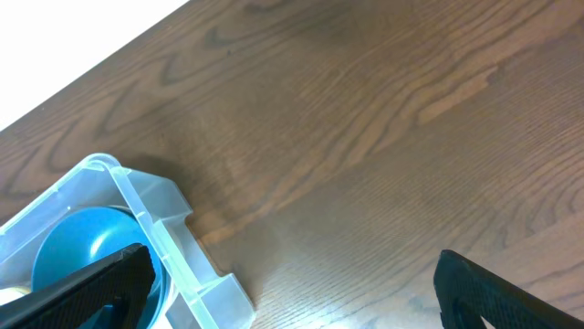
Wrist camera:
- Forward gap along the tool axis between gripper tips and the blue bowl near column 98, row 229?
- 24.6 cm
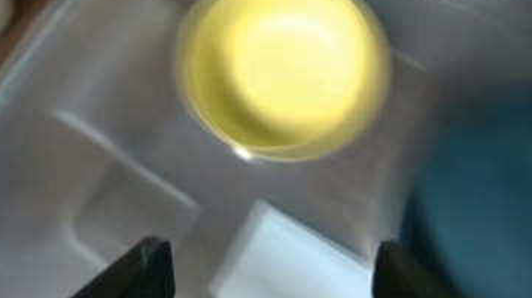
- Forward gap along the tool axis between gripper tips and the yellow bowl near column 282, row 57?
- 24.4 cm
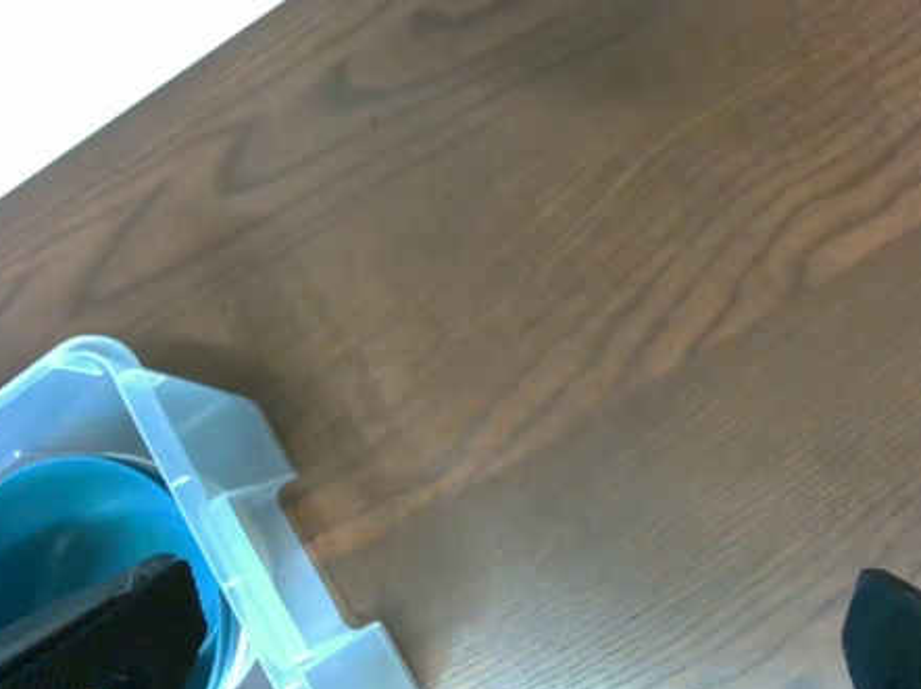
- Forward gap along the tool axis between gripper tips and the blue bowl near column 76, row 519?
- 24.3 cm
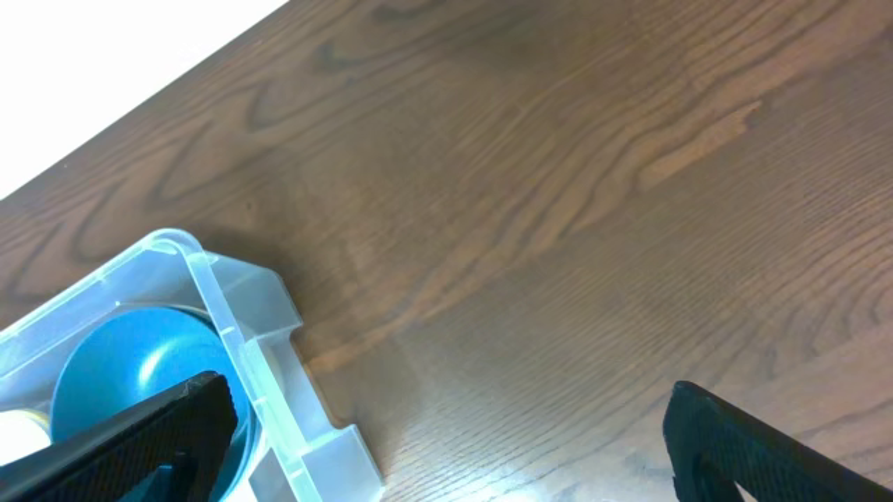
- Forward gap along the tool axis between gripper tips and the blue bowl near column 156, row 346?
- 24.7 cm
